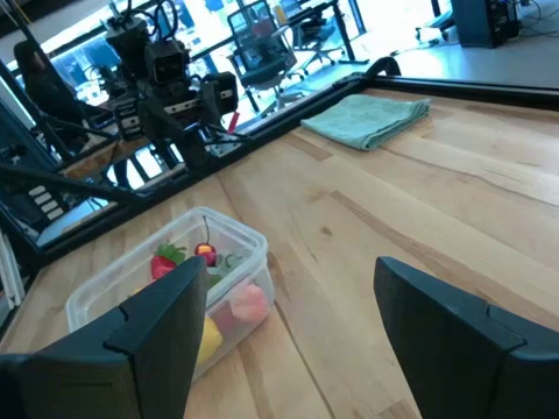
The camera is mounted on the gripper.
The spot at [540, 310] and the spot at [317, 317]: how much farther off is the second one, in centimetres? No need to be exact. Format: JSON Answer: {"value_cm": 7}
The spot at [297, 390] and the spot at [100, 258]: how much farther off is the second one, in centimetres? No need to be exact. Format: JSON Answer: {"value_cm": 35}
The spot at [394, 232] and the spot at [383, 19]: how much farther off is the second one, in centimetres? No need to be exact. Format: JSON Answer: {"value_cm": 345}
How far apart are the spot at [383, 19] and the spot at [255, 22] in real space, point to point, in centimetres? No need to be exact. Format: JSON Answer: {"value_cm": 138}
